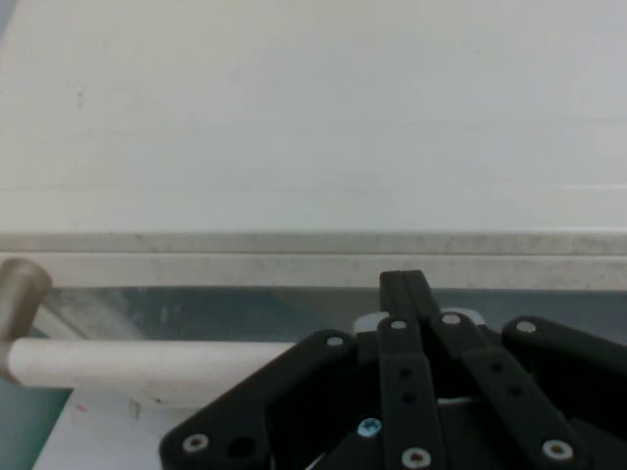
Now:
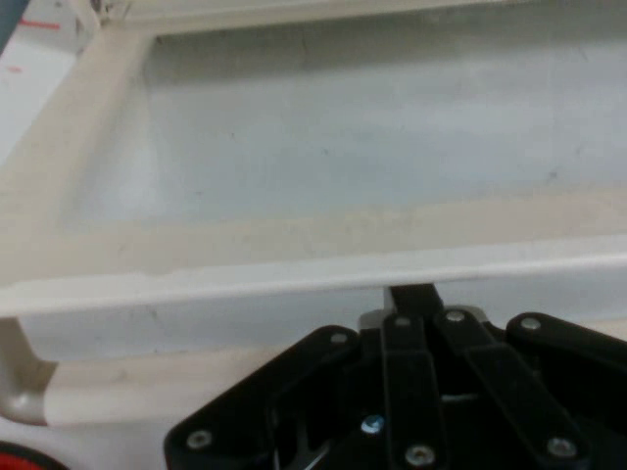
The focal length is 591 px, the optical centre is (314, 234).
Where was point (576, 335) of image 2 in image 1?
moved
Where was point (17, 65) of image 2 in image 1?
[86, 403]
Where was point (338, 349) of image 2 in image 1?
moved
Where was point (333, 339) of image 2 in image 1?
moved
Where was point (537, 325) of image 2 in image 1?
moved
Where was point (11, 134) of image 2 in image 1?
out of view
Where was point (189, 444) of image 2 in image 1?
on the gripper
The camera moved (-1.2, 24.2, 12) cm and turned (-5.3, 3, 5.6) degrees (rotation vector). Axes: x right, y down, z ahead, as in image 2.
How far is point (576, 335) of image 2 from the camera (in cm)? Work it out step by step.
In image 1: it moved, so can't triangulate
Depth ≈ 13.9 cm
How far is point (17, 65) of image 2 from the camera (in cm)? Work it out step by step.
In image 1: (86, 403)
Lens distortion: small
Corrected for the turn = (86, 403) rotated by (5.3, -3, -5.6) degrees = (71, 371)
Shift in y = 371 - 65 = 306 px
Pixels from centre = 371 - 234 = 137 px
Depth = (focal length × move down - pixels from centre × move ahead) / shift = (591 × 24.2 - 137 × 12) / 306 = (14302.2 - 1644) / 306 = 12658.2 / 306 = 41.4 cm
